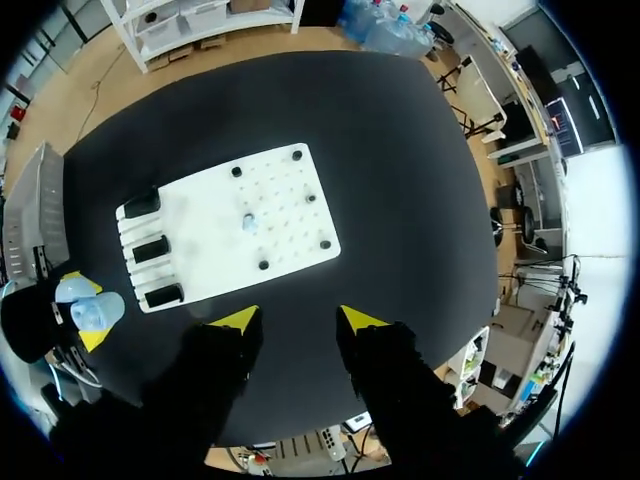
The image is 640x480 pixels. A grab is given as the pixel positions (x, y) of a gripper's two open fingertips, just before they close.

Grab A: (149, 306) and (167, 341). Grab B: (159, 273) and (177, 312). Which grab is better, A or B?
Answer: B

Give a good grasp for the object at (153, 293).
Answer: [[162, 277], [172, 309]]

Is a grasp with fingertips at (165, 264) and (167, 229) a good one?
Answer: Yes

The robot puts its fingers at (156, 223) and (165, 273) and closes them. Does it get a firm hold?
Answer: Yes

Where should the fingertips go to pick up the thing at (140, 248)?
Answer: [[152, 234], [161, 265]]

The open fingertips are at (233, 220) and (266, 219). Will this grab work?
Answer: Yes

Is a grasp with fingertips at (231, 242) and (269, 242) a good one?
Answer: No

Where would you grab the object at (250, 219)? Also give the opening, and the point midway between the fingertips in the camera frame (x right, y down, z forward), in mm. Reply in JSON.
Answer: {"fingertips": [[235, 221], [265, 222]], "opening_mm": 37, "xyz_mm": [-68, -14, 248]}

